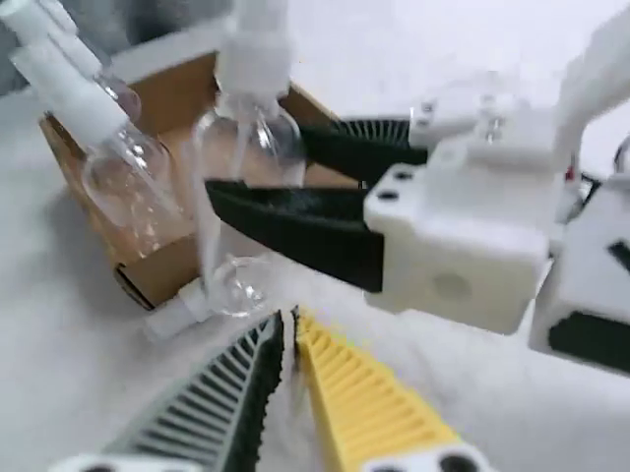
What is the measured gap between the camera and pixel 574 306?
0.095 m

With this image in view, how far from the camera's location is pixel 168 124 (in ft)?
1.241

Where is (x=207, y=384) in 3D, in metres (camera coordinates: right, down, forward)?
(-0.025, 0.033, 0.098)

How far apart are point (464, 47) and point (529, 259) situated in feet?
1.235

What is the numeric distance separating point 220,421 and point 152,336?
19.2 cm

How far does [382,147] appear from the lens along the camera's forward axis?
157 mm

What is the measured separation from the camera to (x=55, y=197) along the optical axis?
1.163 feet

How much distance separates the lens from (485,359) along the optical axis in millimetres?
224

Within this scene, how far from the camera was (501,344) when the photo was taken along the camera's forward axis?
227 mm

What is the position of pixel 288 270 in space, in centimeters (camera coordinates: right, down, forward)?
(-1.9, 2.1, 27.8)

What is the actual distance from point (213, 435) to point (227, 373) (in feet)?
0.057

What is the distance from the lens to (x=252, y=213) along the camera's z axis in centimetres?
13.3

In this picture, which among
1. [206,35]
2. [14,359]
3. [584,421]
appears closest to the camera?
[584,421]

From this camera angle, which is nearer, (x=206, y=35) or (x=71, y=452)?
(x=71, y=452)

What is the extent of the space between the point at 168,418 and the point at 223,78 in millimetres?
102

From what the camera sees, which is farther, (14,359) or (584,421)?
(14,359)

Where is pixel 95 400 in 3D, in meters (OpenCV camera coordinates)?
(-0.126, 0.093, 0.252)

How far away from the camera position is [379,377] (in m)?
0.103

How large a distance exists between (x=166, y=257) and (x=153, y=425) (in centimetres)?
17.5

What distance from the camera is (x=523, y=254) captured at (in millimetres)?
96

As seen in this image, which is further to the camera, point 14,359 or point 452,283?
point 14,359

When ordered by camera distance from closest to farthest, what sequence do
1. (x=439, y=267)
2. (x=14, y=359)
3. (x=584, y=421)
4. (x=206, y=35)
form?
(x=439, y=267)
(x=584, y=421)
(x=14, y=359)
(x=206, y=35)

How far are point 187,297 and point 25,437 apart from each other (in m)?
0.118
